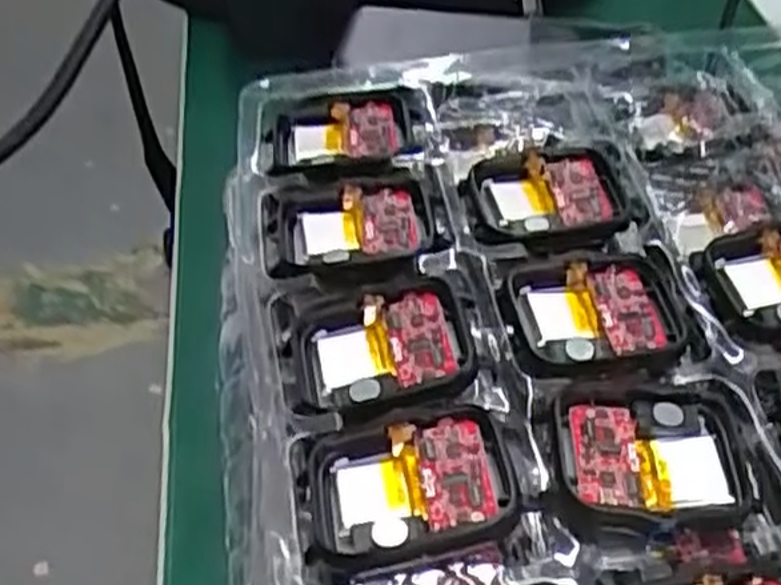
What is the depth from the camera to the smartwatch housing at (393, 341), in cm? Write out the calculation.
Edges: (290, 394), (470, 342)
Physical size parallel to the image plane ≈ 4.7 cm
Apparent size = √((470 − 290)² + (394 − 342)²) = 187 px
Focal length ≈ 940 px
Distance from the camera = focal length × physical size ÷ apparent size = 940 × 4.7 ÷ 187 = 23.6 cm
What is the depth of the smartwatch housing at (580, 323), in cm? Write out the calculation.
Edges: (504, 323), (682, 308)
Physical size parallel to the image plane ≈ 4.7 cm
Apparent size = √((682 − 504)² + (323 − 308)²) = 179 px
Distance from the camera = focal length × physical size ÷ apparent size = 940 × 4.7 ÷ 179 = 24.7 cm
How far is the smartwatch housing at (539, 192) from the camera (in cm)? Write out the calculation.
Edges: (471, 215), (621, 187)
Physical size parallel to the image plane ≈ 4.5 cm
Apparent size = √((621 − 471)² + (215 − 187)²) = 153 px
Distance from the camera = focal length × physical size ÷ apparent size = 940 × 4.5 ÷ 153 = 27.6 cm
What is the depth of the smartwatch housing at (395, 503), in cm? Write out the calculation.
Edges: (302, 510), (511, 461)
Physical size parallel to the image plane ≈ 4.7 cm
Apparent size = √((511 − 302)² + (510 − 461)²) = 215 px
Distance from the camera = focal length × physical size ÷ apparent size = 940 × 4.7 ÷ 215 = 20.5 cm
